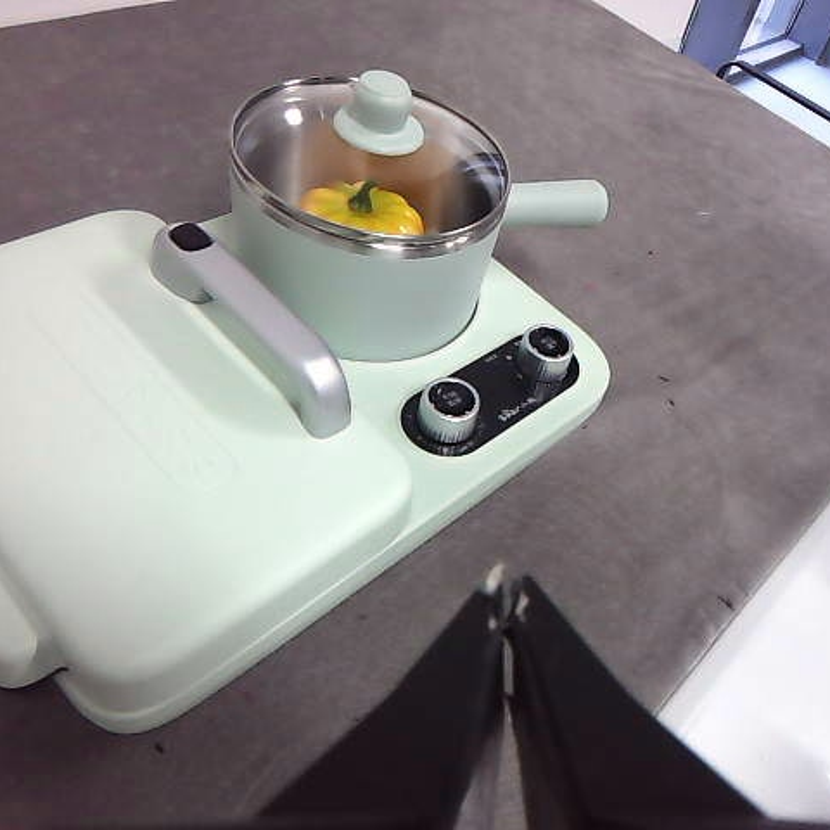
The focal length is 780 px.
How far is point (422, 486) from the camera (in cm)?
41.1
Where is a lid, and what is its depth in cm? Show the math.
Location: (308, 134)
Opposite edges: (232, 158), (504, 158)
Size in pixels = 504 - 232 = 272 px
True size ≈ 15.2 cm
Distance = focal length × true size / size in pixels = 780 × 15.2 / 272 = 43.6 cm
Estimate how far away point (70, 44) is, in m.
0.702
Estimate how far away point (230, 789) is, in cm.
35.3
